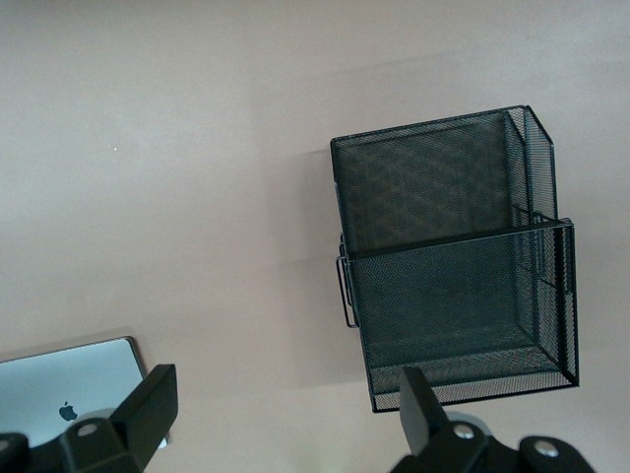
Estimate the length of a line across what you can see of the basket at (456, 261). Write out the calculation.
Real size ≈ 36.8 cm
Edge pixels: (436, 121), (477, 399)
Size in pixels = sqrt((477 - 436)^2 + (399 - 121)^2) = 281 px
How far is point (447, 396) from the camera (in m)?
0.47
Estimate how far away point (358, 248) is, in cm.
57.8
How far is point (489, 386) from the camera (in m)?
0.47
